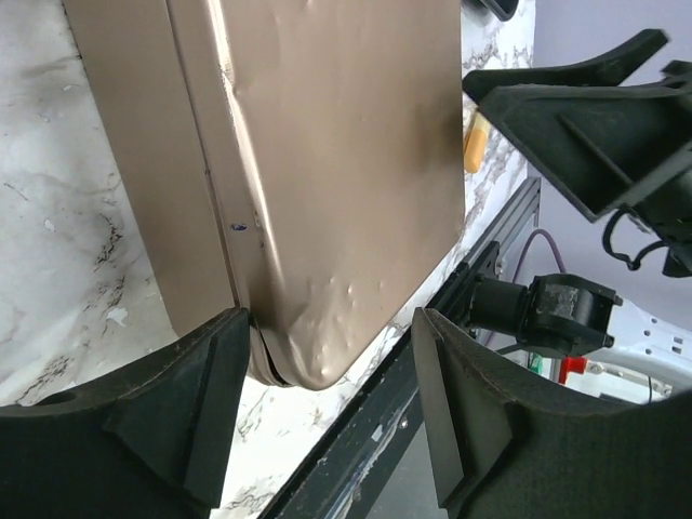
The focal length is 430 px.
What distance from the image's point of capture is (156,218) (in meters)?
0.16

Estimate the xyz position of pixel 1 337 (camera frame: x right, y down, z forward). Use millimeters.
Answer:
(-116, 24, 140)

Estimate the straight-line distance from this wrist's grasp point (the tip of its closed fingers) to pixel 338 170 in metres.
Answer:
0.06

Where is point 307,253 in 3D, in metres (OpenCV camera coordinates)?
(-0.015, -0.004, 0.152)

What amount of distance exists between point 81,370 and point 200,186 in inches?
3.58

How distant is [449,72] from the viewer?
0.24 meters

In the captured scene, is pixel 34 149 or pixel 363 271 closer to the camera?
pixel 34 149

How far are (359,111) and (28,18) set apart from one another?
11.1 cm

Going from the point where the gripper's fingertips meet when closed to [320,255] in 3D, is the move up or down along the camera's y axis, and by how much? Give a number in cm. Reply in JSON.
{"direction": "up", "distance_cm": 2.2}

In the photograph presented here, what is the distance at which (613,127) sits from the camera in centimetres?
19.8

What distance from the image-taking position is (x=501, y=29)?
463 millimetres

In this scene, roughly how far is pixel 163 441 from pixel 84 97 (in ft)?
0.41

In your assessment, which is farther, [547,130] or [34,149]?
[547,130]

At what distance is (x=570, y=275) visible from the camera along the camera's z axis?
1.501 feet

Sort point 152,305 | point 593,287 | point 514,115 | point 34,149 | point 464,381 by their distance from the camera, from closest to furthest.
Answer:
point 464,381 → point 34,149 → point 152,305 → point 514,115 → point 593,287

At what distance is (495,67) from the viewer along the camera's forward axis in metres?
0.47

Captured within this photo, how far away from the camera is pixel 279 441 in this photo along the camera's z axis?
27.5 cm

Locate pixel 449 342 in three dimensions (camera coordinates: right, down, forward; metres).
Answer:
(0.025, 0.020, 0.107)

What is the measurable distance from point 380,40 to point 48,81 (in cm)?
12.1

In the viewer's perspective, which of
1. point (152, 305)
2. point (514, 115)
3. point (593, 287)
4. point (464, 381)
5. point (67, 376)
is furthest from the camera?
point (593, 287)

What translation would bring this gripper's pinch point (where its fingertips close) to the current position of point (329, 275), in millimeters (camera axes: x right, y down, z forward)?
(-1, -15, 15)

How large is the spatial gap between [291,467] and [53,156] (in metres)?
0.24

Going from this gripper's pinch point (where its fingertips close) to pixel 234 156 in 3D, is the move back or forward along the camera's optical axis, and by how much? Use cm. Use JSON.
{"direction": "back", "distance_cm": 2.6}

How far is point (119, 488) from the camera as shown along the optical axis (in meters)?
0.07

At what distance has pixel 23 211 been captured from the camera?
5.44 inches

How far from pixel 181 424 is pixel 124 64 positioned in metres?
0.11
